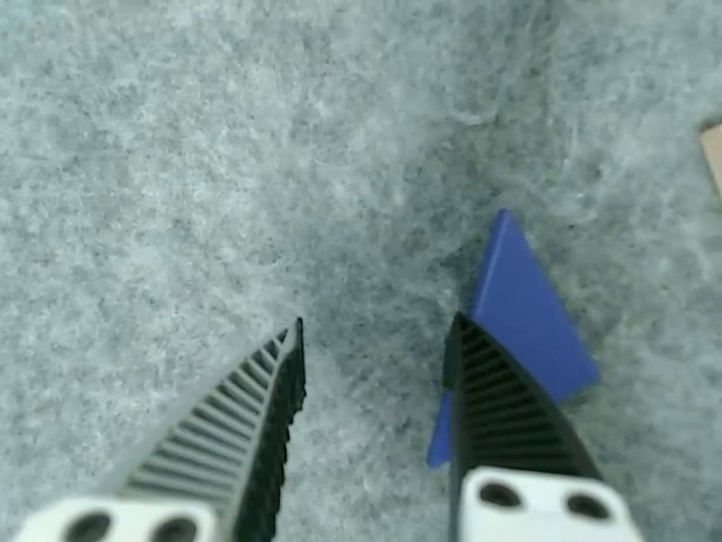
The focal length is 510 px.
- Determine whether the point at (429, 386) is located at a distance greater than 8.1 centimeters from the camera. Write 1 for yes and 0 for no.
- 1
- Are the camera and the point at (308, 461) less than 30 centimeters apart? Write 1 for yes and 0 for no.
- 1
- Give me the depth of the point at (283, 247). Use centimeters. Reply in plain English.
- Roughly 13.8 centimeters from the viewpoint.
- Camera-to-point at (197, 139) range, in centimeters? Reply in plain English.
- It's 13.8 centimeters away.
- Guess how far the point at (390, 260) is from the lens. Use centimeters. Reply in plain English.
- Roughly 13.6 centimeters from the viewpoint.
- Tell me how far into the scene the point at (43, 42) sits, measured from the camera. Use centimeters. Reply in plain English.
- The depth is 13.9 centimeters.
- distance from camera to the point at (337, 394), in centimeters? Reply in plain English.
- 13.8 centimeters, roughly.
- From the point at (390, 260), how far is the point at (43, 42), in centimeters? Reply in plain English.
- Roughly 11.2 centimeters.
